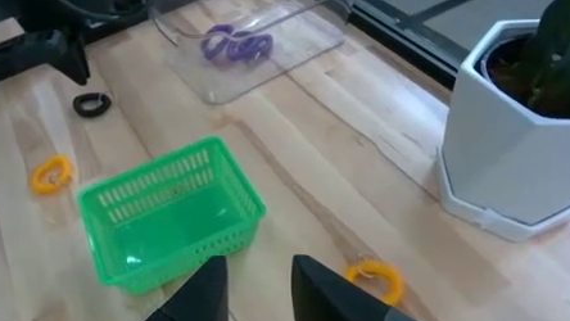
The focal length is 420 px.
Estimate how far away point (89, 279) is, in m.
0.410
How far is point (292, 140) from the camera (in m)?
0.484
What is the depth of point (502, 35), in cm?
34.1
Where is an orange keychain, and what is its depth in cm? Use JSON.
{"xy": [48, 182], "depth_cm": 49.2}
